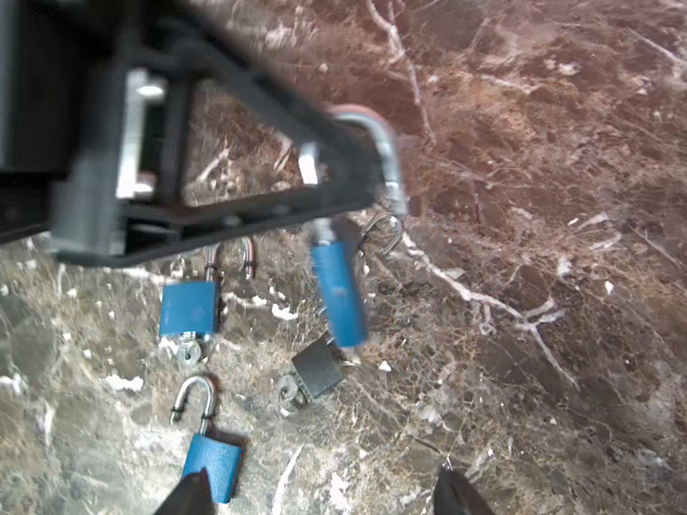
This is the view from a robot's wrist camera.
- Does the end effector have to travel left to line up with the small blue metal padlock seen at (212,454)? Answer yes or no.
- Yes
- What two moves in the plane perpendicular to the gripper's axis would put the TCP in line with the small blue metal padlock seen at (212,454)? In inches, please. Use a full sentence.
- Aligning the claw with the small blue metal padlock seen at (212,454) in the tool frame takes 2.8 inches left and 5.5 inches down.
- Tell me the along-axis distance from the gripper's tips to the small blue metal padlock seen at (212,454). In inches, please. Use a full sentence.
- Along where the gripper points, the separation between its tips and the small blue metal padlock seen at (212,454) is 5.0 inches.
